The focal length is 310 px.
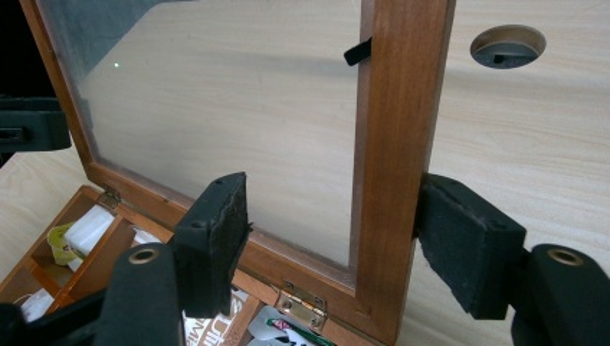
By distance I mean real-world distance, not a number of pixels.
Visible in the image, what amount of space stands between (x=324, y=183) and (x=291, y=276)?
92 millimetres

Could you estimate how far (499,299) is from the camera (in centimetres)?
6.7

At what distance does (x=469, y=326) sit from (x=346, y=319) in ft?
0.242

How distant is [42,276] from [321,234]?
0.193 meters

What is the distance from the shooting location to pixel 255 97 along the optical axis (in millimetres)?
302

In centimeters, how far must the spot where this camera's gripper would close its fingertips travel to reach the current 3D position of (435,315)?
10.8

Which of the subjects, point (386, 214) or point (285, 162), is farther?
point (285, 162)

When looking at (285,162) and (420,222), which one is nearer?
(420,222)

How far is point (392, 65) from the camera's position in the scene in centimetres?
7.1

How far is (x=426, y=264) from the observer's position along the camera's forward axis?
7.15 inches

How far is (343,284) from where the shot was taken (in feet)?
0.467

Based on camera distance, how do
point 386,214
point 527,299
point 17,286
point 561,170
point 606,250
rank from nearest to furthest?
1. point 527,299
2. point 386,214
3. point 606,250
4. point 561,170
5. point 17,286

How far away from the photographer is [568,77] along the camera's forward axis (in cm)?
20.8

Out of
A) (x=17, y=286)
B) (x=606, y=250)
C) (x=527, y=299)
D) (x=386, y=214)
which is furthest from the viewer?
(x=17, y=286)

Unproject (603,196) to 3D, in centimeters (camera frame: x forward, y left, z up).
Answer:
(16.8, -16.1, -1.3)

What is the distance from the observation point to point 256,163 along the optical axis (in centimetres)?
26.5

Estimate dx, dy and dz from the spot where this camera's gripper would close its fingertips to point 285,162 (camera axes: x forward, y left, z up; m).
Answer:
(0.143, 0.024, 0.015)

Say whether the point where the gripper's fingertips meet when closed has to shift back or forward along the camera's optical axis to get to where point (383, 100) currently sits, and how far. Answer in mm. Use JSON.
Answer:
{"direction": "back", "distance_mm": 38}

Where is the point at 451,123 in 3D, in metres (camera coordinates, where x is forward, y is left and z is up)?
(0.222, -0.104, 0.035)

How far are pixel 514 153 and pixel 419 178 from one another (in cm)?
15.9

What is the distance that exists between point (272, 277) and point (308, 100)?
174 millimetres

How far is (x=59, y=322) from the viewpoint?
0.060 meters

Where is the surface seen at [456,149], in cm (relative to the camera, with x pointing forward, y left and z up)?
(21.0, -10.3, 1.6)

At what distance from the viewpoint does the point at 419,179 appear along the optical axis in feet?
0.252

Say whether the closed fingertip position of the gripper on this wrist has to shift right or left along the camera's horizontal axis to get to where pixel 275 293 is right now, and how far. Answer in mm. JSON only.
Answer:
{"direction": "left", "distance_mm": 23}

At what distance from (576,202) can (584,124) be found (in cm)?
5.4

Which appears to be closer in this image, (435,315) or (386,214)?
(386,214)
